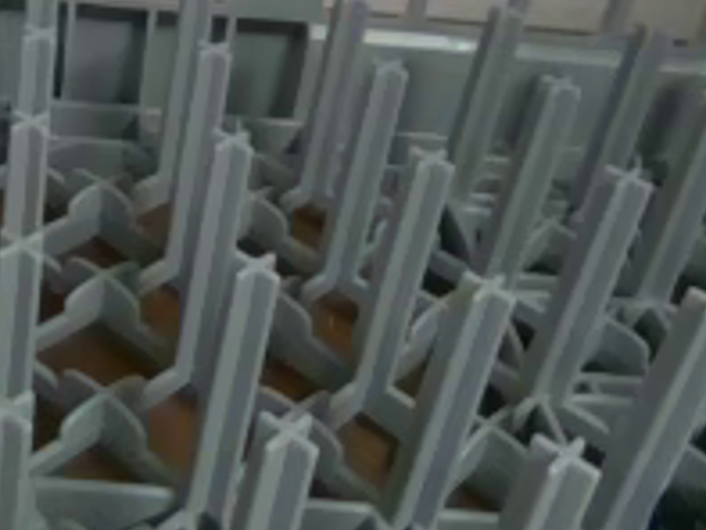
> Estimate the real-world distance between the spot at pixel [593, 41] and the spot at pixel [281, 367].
20.4cm.
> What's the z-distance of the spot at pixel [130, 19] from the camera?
45.1cm.
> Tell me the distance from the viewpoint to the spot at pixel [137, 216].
42.2cm.
